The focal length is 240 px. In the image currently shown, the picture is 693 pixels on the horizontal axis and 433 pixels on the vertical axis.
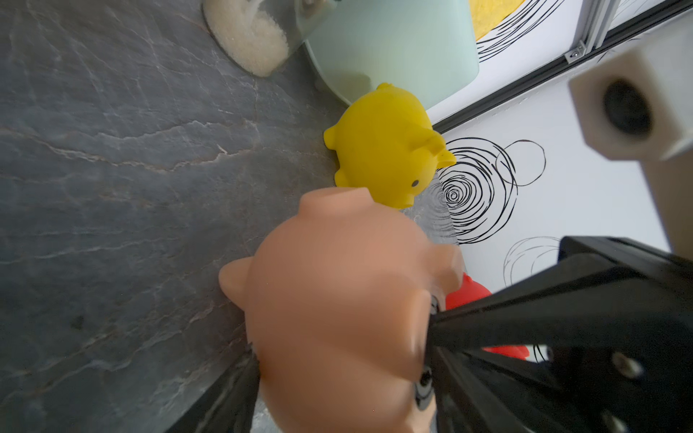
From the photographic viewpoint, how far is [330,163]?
10.49 inches

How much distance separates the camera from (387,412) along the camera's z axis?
0.080 meters

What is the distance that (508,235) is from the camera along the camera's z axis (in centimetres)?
68.3

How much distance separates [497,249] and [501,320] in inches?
28.18

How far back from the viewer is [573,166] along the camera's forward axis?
0.615 m

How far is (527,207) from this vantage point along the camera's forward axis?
2.178 ft

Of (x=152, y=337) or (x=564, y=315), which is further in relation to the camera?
(x=152, y=337)

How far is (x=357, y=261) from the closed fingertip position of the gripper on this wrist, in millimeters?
35

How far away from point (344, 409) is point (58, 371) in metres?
0.100

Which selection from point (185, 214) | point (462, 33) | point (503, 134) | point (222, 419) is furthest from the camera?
point (503, 134)

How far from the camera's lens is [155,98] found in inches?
5.38

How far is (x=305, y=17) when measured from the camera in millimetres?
175

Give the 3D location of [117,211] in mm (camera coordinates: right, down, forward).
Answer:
(-102, -3, 109)

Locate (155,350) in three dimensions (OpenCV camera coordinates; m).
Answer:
(-0.083, 0.054, 0.106)

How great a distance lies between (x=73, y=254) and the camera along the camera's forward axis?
0.095 metres

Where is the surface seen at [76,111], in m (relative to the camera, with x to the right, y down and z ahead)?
(-0.119, -0.045, 0.108)

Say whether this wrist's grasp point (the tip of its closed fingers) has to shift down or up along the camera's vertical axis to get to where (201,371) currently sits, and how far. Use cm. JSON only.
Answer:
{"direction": "down", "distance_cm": 1.9}

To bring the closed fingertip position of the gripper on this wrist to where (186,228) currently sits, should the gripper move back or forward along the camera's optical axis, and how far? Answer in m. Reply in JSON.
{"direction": "forward", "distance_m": 0.035}

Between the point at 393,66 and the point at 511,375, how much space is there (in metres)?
0.273

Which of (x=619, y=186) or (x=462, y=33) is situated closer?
(x=462, y=33)

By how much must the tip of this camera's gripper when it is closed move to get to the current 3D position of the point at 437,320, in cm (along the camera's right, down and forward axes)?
(4.0, -0.9, 1.0)

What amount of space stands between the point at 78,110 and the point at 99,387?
4.31 inches

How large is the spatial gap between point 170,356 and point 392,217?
0.388 ft

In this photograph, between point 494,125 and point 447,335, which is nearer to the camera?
point 447,335

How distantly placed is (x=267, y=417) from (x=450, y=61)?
0.352 metres

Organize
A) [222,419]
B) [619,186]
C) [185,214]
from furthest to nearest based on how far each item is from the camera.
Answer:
[619,186]
[185,214]
[222,419]

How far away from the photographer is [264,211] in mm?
175
